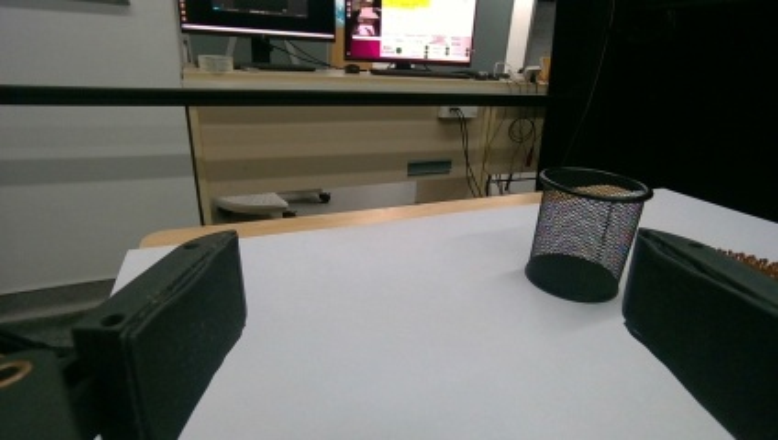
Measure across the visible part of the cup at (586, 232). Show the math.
Physical size ≈ 12.5 cm
Endpoints: (573, 300), (598, 170)
Size in the image = sqrt((598 - 573)^2 + (300 - 170)^2) = 132 px
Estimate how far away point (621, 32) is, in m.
1.366
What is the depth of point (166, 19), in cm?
114.1
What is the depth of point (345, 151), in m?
1.525
